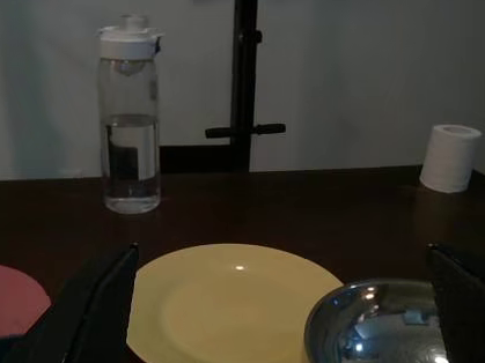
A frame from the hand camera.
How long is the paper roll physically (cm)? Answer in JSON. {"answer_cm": 10.4}
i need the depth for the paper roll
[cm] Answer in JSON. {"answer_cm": 69.7}
